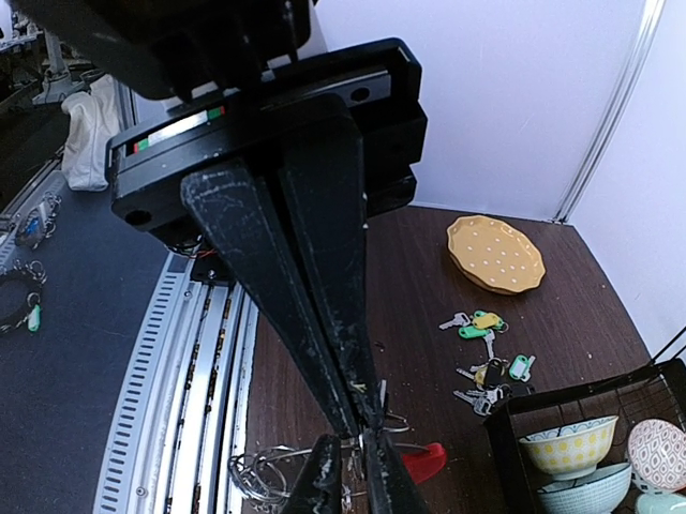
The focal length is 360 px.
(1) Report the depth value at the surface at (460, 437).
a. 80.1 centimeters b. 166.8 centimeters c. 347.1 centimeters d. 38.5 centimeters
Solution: d
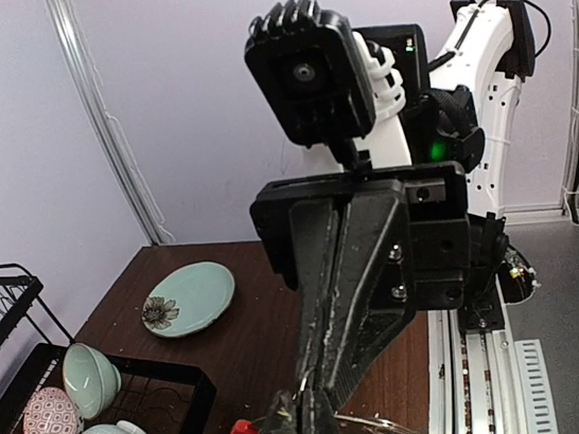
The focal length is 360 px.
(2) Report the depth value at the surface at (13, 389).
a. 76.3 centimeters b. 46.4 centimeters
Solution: b
